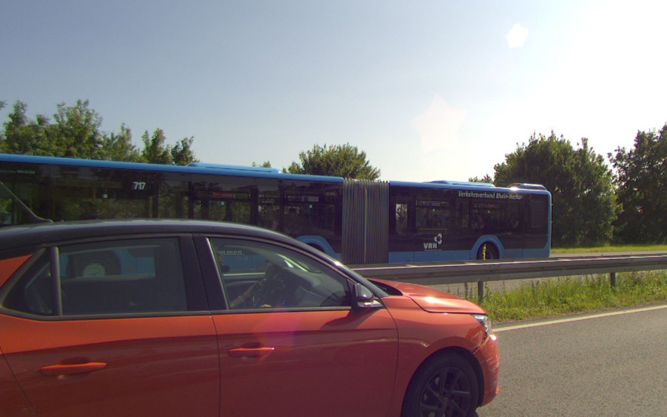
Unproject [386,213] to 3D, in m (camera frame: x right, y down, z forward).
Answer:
(1.66, 0.14, 14.57)

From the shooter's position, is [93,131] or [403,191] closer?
[403,191]

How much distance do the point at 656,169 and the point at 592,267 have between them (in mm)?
47106

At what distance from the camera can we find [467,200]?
60.5 ft

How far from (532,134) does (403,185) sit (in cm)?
3420

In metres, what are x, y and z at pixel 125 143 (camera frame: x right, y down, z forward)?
(-11.17, -3.39, 26.92)

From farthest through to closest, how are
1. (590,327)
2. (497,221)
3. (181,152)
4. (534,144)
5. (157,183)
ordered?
(534,144)
(181,152)
(497,221)
(157,183)
(590,327)

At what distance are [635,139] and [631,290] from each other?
49039 mm

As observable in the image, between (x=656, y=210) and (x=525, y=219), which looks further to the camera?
(x=656, y=210)

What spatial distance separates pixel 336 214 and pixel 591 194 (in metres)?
32.9

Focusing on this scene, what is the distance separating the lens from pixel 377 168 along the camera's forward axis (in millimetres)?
43885

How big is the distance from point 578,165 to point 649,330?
1557 inches

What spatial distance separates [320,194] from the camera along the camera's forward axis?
15824 mm

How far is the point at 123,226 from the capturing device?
1146 cm

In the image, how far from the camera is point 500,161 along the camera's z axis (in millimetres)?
54220

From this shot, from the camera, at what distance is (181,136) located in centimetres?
2852

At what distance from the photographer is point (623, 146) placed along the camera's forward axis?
49.7m

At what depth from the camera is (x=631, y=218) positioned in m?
46.4

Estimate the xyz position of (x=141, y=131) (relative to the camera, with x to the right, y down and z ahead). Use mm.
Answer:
(-10759, -4198, 28046)

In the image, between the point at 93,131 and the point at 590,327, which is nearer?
the point at 590,327

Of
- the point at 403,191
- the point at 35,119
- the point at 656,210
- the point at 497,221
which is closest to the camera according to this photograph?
the point at 403,191

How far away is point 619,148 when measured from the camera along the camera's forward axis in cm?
5016

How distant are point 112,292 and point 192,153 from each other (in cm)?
2713
